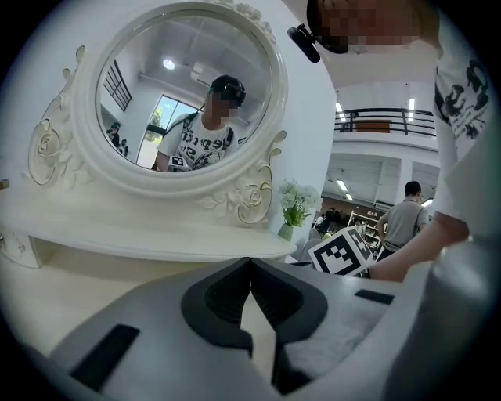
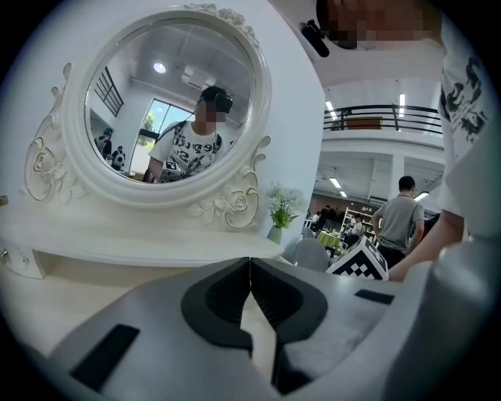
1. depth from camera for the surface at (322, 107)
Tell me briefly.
73.0 cm, roughly.
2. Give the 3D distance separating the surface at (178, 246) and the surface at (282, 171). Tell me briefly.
Roughly 45.4 cm.
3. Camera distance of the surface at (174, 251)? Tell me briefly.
I'd estimate 18.9 cm.
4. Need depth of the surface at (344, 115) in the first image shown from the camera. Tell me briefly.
Somewhere near 214.3 cm.
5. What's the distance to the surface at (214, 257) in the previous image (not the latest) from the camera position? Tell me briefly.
Its depth is about 17.7 cm.
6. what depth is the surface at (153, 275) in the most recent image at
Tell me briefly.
Approximately 15.5 cm.
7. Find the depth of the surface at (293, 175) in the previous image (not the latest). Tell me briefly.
The camera is 46.6 cm from the surface at (293, 175) in the previous image (not the latest).
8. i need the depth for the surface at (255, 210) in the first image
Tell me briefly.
34.8 cm, roughly.
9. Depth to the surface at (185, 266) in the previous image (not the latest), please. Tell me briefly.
Its depth is about 16.8 cm.
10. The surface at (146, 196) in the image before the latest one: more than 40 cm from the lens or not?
No.
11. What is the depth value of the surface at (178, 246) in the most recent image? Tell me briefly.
Looks like 20.8 cm.
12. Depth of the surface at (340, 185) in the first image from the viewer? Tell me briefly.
Looks like 359.3 cm.
